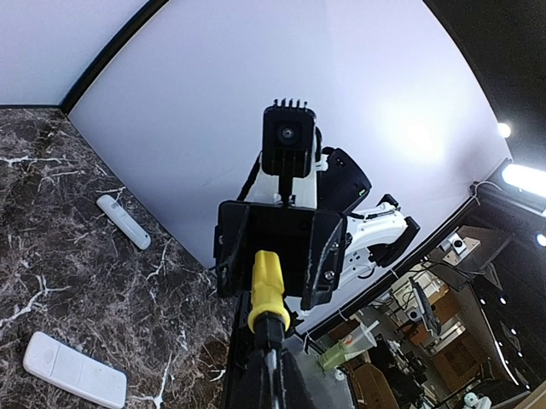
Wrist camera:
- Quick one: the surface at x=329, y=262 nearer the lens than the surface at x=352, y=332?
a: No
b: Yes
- b
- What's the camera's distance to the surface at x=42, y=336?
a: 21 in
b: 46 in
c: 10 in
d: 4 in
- c
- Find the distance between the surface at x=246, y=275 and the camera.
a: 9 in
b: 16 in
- a
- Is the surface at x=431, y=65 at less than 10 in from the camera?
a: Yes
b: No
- b
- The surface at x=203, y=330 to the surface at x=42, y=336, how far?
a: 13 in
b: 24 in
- a
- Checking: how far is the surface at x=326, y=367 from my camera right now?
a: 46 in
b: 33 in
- b
